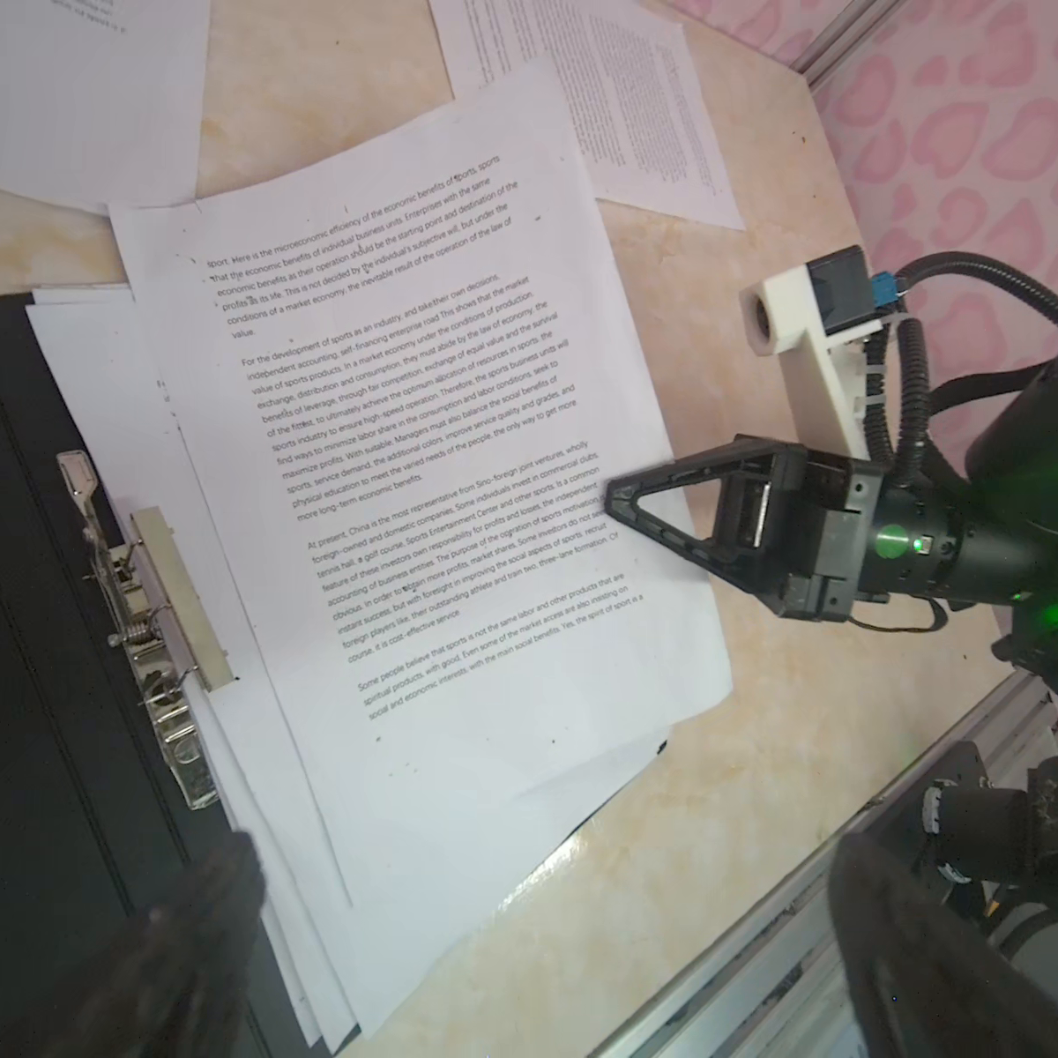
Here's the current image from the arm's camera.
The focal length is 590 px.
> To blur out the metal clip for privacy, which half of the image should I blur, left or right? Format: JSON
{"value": "left"}
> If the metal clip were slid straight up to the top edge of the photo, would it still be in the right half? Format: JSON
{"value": "no"}
